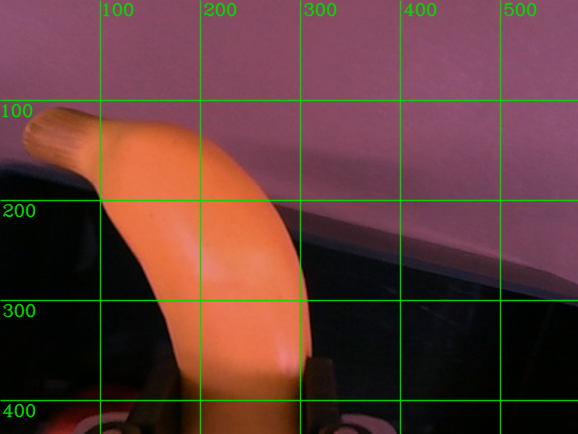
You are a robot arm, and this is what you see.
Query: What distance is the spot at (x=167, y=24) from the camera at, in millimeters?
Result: 308 mm
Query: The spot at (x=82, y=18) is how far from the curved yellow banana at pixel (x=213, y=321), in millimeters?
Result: 228 mm
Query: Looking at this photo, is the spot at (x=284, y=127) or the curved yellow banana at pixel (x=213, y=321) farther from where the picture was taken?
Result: the spot at (x=284, y=127)
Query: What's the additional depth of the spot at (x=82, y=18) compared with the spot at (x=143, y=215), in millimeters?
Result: 156 mm
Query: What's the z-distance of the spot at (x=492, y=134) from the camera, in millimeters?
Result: 338 mm
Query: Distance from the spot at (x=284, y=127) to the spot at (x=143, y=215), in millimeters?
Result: 188 mm
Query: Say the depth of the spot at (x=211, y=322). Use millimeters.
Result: 143 mm
